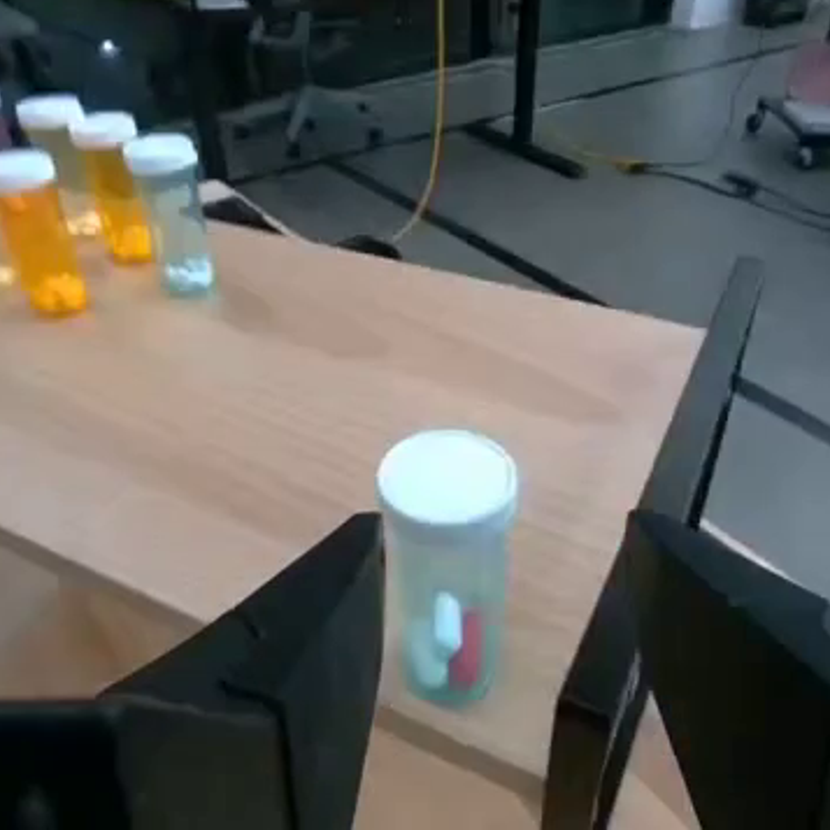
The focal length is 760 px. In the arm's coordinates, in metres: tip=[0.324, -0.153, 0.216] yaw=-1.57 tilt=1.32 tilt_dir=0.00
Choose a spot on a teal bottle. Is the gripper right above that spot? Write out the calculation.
Teal bottle: at (447, 563)
Going straight down, the gripper lands at: (505, 807)
Error right in the image ≈ -0.011 m
Error up in the image ≈ 0.021 m
Image right, in the arm's axes = (cos(yaw), sin(yaw)) = (cos(-1.57), sin(-1.57)) = (0.001, -1.000)
Image up, in the arm's axes = (-sin(yaw), cos(yaw)) = (1.000, 0.001)
Move = error right × image right + error up × image up = -0.011 × (0.001, -1.000) + 0.021 × (1.000, 0.001) = (0.021, 0.011) m
Target = tip + move = (0.324, -0.153) + (0.021, 0.011) = (0.345, -0.142) m
Distance to move = √(0.021² + 0.011²) = 0.024 m
Lined up (within 0.02 m)? 0.024 ≥ 0.02, so no
